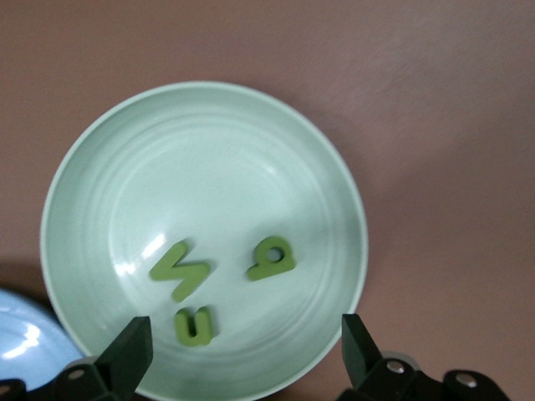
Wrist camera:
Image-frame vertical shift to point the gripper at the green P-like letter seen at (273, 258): up
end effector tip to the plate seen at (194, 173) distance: 0.101 metres
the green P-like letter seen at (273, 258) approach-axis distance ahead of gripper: 0.052 metres
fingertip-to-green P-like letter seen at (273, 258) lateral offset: 0.014 metres right
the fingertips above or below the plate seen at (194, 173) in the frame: below
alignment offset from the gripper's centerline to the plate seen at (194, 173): 0.038 metres left / 0.072 metres up
